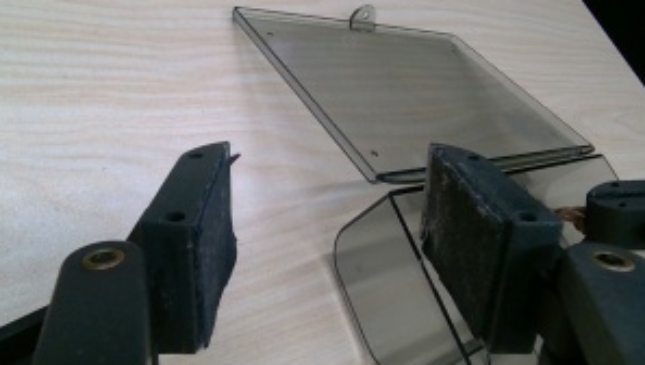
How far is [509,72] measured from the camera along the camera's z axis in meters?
0.38

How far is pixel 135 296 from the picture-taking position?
64 millimetres

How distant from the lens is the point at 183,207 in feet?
0.27

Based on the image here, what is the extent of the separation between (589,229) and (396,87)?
12.7cm

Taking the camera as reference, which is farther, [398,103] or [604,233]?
[398,103]

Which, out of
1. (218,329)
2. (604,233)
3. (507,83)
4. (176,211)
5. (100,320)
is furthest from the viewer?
(507,83)

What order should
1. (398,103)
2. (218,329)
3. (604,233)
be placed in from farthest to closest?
1. (398,103)
2. (604,233)
3. (218,329)

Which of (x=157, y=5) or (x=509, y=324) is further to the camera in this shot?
(x=157, y=5)

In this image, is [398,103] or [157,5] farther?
[398,103]

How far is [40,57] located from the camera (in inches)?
6.58

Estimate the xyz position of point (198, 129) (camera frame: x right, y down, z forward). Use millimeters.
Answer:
(-51, -22, 191)

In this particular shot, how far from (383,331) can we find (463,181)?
96 millimetres

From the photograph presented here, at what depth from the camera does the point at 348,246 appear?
0.604 ft

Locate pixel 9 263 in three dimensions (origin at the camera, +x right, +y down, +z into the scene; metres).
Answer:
(-0.091, 0.024, 0.132)

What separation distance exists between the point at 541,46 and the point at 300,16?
0.28m

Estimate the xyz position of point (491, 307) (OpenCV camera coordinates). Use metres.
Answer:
(0.030, 0.023, 0.087)

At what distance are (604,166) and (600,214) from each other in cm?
9.3

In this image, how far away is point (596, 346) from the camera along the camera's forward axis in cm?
6.4

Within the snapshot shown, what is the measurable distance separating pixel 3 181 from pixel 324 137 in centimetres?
13.5

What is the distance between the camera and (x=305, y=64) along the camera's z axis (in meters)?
0.25

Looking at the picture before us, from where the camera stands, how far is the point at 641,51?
58.1 centimetres

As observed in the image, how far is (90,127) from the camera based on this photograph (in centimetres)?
16.5

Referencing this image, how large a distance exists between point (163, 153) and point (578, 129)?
1.150 ft
